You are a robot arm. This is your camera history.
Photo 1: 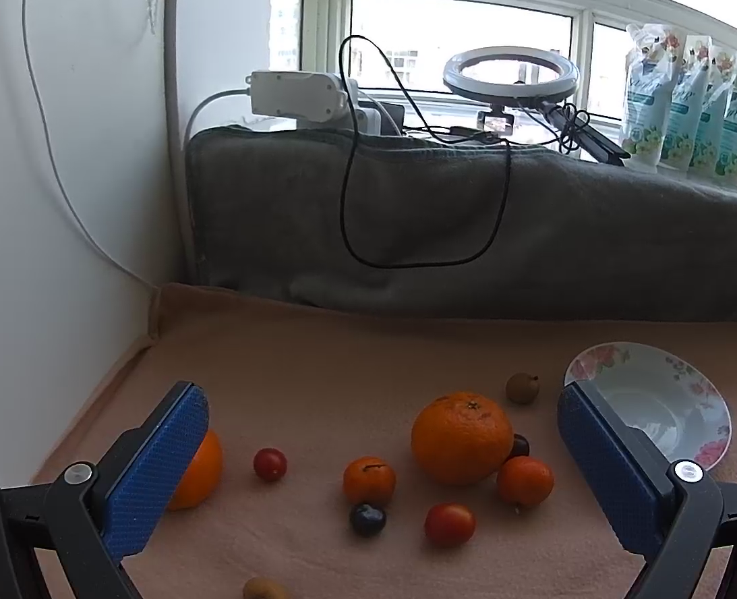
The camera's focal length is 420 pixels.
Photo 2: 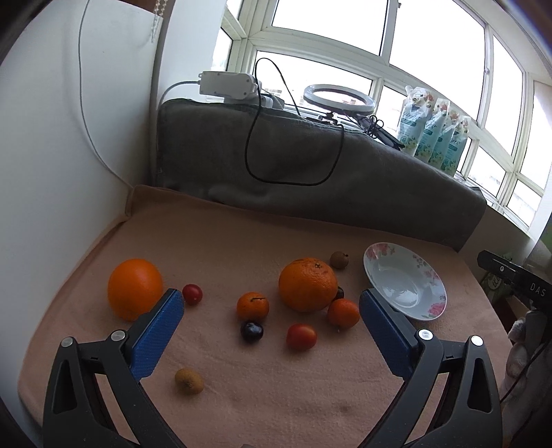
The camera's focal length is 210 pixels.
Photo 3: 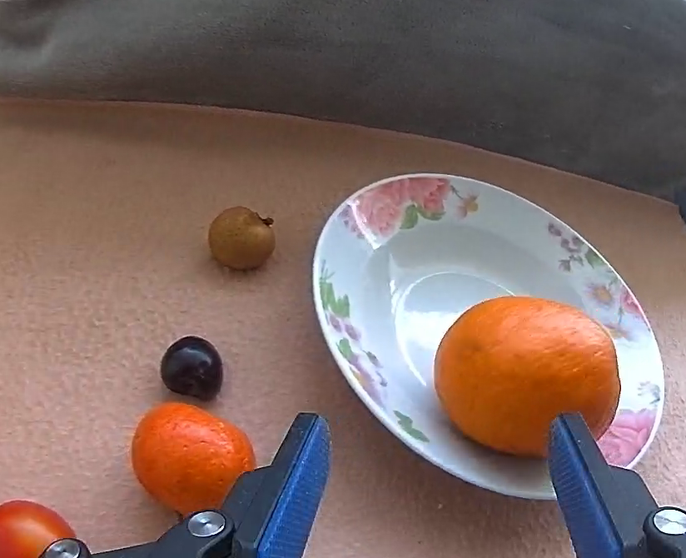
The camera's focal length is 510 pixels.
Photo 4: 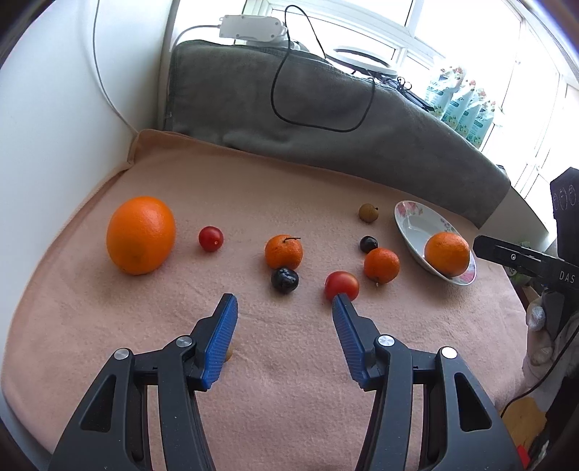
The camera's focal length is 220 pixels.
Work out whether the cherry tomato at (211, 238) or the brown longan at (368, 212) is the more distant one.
The brown longan
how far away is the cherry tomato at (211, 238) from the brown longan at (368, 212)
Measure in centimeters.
Approximately 22.1 cm
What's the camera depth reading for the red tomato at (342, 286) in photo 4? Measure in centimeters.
Approximately 19.2 cm
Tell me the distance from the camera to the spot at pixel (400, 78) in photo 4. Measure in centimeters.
Approximately 35.5 cm
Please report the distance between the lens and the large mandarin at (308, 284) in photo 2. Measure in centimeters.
Approximately 23.0 cm
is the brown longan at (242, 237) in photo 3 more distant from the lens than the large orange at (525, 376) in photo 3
Yes
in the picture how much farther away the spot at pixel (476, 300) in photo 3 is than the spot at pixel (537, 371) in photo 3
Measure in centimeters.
Approximately 10.1 cm
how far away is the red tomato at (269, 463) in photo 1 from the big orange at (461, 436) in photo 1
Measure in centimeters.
Approximately 13.6 cm
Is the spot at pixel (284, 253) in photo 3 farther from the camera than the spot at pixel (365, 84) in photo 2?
No
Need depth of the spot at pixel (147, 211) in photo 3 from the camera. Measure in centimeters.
Approximately 24.0 cm
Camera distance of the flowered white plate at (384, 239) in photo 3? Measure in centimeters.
Approximately 24.5 cm
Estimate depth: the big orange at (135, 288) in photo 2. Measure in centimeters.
Approximately 17.6 cm
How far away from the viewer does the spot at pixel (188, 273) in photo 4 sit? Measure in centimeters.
Approximately 18.5 cm
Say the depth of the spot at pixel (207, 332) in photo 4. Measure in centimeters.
Approximately 8.2 cm
